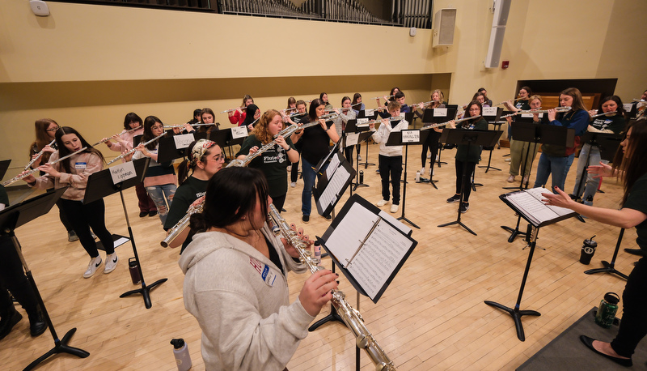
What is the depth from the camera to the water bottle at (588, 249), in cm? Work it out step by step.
Opposite edges: (593, 235), (585, 264)
True span across the view ≈ 32.1 cm
Span in the image = √((593 − 585)² + (264 − 235)²) = 30 px
Focal length ≈ 280 px
Depth = focal length × true span ÷ span in the image = 280 × 32.1 ÷ 30 = 299.6 cm
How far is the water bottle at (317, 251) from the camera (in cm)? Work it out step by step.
Opposite edges: (317, 241), (318, 265)
True span across the view ≈ 21.7 cm
Span in the image = √((318 − 317)² + (265 − 241)²) = 24 px
Depth = focal length × true span ÷ span in the image = 280 × 21.7 ÷ 24 = 253.2 cm
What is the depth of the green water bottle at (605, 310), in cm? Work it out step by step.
Opposite edges: (615, 293), (600, 326)
True span across the view ≈ 27.6 cm
Span in the image = √((615 − 600)² + (326 − 293)²) = 36 px
Depth = focal length × true span ÷ span in the image = 280 × 27.6 ÷ 36 = 214.7 cm
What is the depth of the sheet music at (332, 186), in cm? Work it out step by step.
Opposite edges: (346, 170), (320, 208)
True span across the view ≈ 33.6 cm
Span in the image = √((346 − 320)² + (208 − 170)²) = 46 px
Depth = focal length × true span ÷ span in the image = 280 × 33.6 ÷ 46 = 204.5 cm
